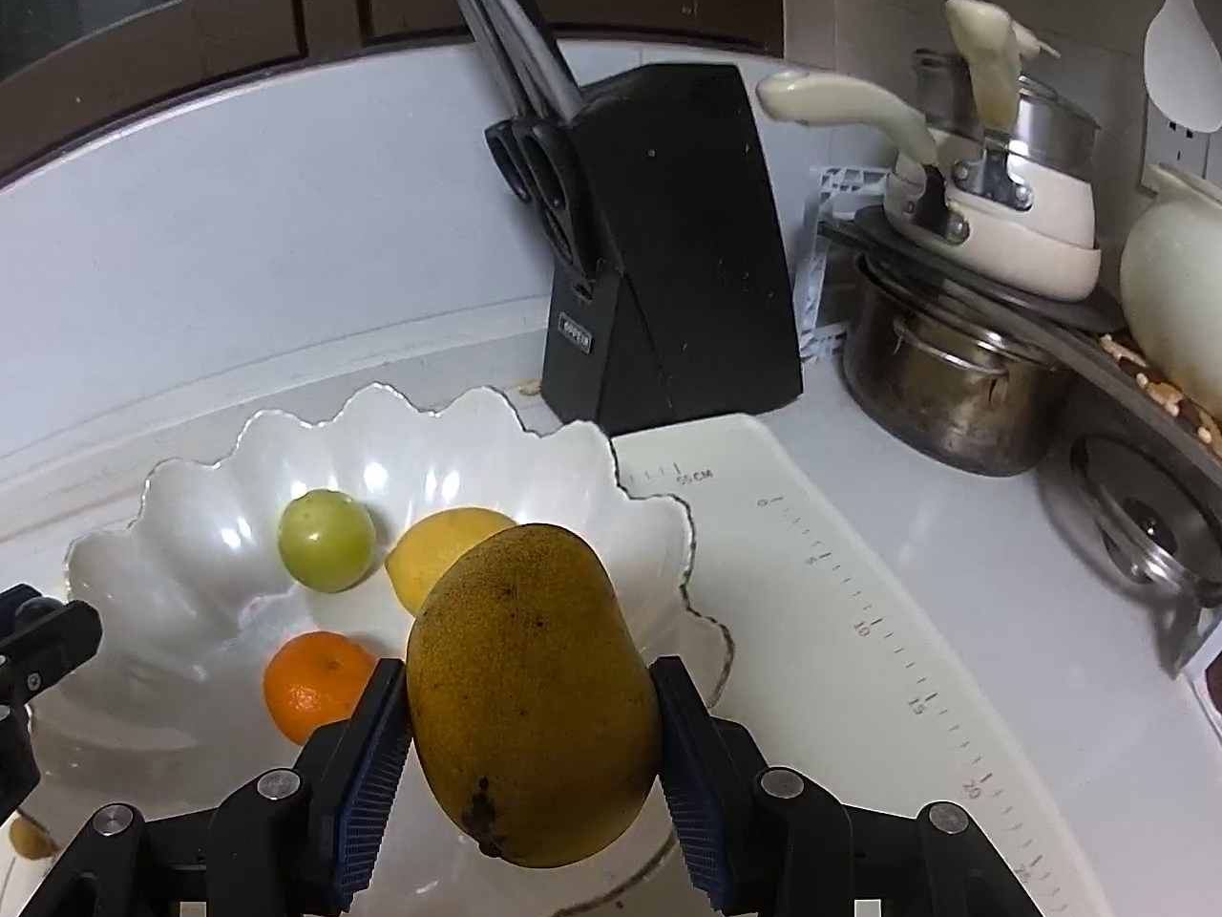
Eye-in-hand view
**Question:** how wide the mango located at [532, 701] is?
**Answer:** About 45 mm

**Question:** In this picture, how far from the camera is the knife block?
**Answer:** About 315 mm

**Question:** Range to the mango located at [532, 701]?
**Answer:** About 95 mm

